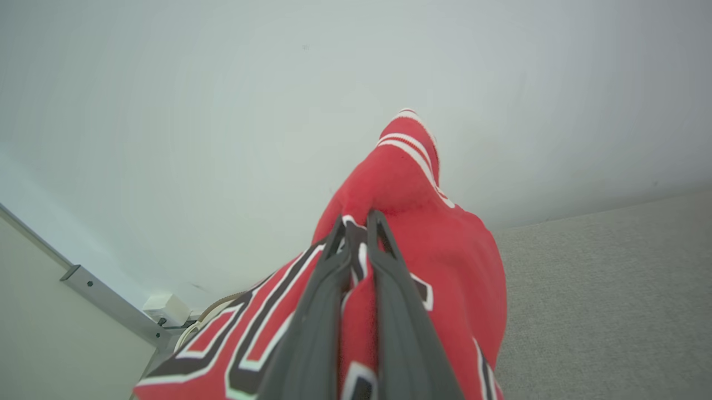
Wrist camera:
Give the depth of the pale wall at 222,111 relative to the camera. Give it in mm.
Approximately 381 mm.
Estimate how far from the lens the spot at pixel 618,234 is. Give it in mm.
I'd estimate 283 mm.
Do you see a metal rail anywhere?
Yes
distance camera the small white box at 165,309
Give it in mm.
Looks like 596 mm.
